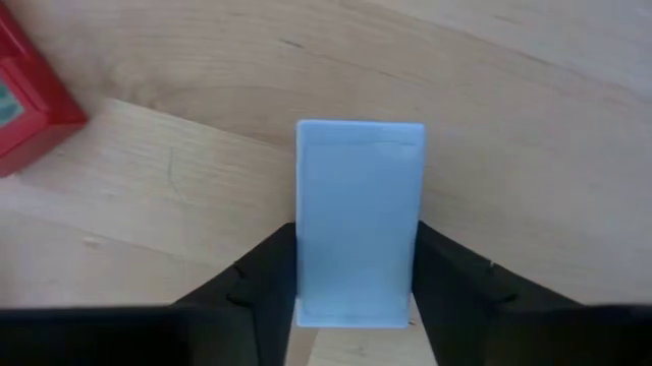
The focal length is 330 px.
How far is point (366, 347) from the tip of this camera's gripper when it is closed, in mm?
41

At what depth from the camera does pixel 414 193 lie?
8.9cm

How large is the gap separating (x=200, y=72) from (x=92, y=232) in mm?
64

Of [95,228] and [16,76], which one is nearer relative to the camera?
[16,76]

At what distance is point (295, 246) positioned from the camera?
9.3cm

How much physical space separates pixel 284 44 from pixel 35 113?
7.0 centimetres

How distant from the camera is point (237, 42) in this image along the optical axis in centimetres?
9.6

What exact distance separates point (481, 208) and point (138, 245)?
0.11 m

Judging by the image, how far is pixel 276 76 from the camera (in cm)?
9.8

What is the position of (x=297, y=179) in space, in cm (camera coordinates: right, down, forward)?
(-0.7, 0.0, 9.0)

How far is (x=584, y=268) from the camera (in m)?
0.11

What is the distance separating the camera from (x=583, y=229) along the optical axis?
0.349ft

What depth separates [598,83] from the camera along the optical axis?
0.10 metres

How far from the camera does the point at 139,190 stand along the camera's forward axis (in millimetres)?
105

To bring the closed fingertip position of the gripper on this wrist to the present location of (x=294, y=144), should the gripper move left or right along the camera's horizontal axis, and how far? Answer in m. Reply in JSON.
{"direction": "left", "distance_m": 0.020}

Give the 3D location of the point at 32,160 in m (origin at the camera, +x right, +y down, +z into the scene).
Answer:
(-0.090, -0.006, 0.101)

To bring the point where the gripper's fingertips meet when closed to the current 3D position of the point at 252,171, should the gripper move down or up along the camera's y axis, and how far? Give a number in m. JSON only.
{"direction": "up", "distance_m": 0.021}

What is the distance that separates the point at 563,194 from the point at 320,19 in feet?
0.30

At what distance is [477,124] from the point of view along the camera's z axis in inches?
3.93

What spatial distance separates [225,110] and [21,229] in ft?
0.26

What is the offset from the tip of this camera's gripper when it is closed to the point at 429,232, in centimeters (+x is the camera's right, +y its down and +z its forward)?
(2.0, -0.3, -1.3)

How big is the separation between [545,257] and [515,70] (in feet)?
0.20

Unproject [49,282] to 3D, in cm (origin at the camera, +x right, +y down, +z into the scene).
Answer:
(-9.4, 3.5, 11.2)
